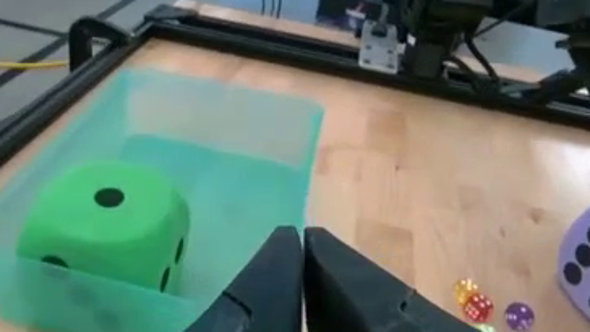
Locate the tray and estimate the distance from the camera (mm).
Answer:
(214, 164), 471 mm

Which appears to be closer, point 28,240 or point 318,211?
point 28,240

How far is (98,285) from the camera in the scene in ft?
0.838

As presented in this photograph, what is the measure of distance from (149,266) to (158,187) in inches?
1.91

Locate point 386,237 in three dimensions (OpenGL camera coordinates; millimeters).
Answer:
(73, -57, -433)

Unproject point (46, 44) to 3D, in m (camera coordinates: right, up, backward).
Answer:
(-1.221, 0.596, -2.458)

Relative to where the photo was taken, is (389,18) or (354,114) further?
(389,18)

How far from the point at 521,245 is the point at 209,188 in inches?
10.44

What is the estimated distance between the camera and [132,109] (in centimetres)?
47.4

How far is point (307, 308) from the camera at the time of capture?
0.100 metres

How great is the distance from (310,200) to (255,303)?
383 mm

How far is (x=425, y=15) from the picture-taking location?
64.3cm

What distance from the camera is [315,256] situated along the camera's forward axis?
0.094 meters

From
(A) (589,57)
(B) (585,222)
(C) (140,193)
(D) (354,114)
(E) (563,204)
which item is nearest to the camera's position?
(C) (140,193)

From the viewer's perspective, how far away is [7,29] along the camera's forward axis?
2.527 meters

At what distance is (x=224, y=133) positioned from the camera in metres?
0.480

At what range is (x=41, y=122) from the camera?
1.507 ft

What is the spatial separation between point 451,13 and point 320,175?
0.284 metres
